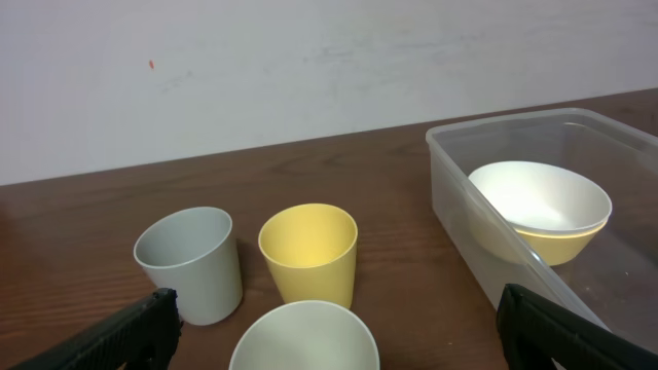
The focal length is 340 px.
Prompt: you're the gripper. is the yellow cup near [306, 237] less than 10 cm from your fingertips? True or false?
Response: False

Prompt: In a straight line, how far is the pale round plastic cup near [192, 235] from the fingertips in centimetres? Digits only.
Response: 24.5

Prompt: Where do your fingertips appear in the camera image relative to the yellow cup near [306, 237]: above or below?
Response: Below

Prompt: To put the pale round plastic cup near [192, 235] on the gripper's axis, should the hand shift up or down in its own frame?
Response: down

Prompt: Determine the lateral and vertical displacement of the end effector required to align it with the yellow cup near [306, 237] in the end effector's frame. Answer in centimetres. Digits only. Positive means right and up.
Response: [-2.2, -10.2]

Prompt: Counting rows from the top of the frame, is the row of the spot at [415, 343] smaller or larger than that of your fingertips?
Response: Larger

